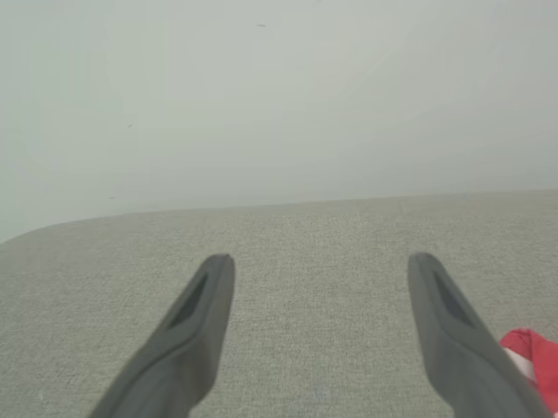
Compare the point at <96, 201> with the point at <478, 185>: which one is closer to the camera?
a. the point at <96, 201> b. the point at <478, 185>
Answer:
b.
What distance is there between the point at <0, 275> and the point at <327, 192>?
a. 12.3 cm b. 41.7 cm c. 22.7 cm
Answer:
b.
Give me the depth of the point at <123, 151>.
a. 33.5 cm b. 16.0 cm c. 7.6 cm d. 70.1 cm
Answer:
d.
From the camera, how far is the point at <557, 337>?
a. 23.8 cm b. 35.0 cm
Answer:
a.
